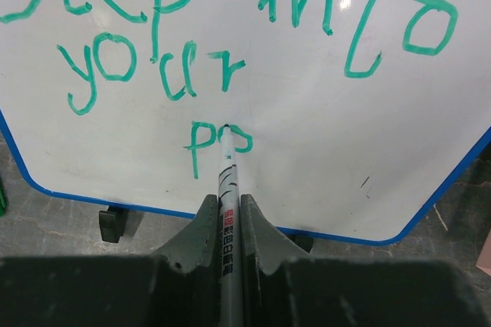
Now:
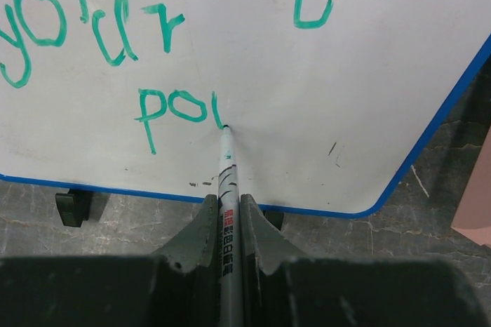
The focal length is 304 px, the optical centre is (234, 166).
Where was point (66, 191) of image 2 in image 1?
[106, 208]
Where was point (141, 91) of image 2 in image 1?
[194, 123]
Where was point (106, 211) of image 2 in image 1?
[141, 228]
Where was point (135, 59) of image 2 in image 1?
[194, 95]
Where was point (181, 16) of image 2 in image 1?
[242, 62]
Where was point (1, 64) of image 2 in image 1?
[69, 94]
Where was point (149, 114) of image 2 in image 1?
[198, 143]
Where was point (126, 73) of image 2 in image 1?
[183, 107]
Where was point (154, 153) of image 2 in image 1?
[196, 178]
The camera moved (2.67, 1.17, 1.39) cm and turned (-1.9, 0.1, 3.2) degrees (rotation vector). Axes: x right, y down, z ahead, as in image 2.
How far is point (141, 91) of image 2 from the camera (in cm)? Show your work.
Same point in image 1: (194, 123)
Lens distortion: small
Corrected for the turn = (194, 123) rotated by (1.9, -0.1, -3.2) degrees = (191, 115)
Disparity in x = 191 - 141 = 50 px
Pixels from centre = 191 - 234 = -43 px
Depth = (focal length * move right - pixels from centre * move ahead) / disparity = (304 * 2.67 - (-43) * 1.39) / 50 = (811.68 - (-59.77)) / 50 = 871.45 / 50 = 17.4 cm
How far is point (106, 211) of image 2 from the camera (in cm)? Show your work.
Same point in image 1: (141, 228)
Lens distortion: small
Corrected for the turn = (141, 228) rotated by (1.9, -0.1, -3.2) degrees = (144, 223)
Disparity in x = 144 - 106 = 38 px
Pixels from centre = 144 - 234 = -90 px
Depth = (focal length * move right - pixels from centre * move ahead) / disparity = (304 * 2.67 - (-90) * 1.39) / 38 = (811.68 - (-125.1)) / 38 = 936.78 / 38 = 24.7 cm
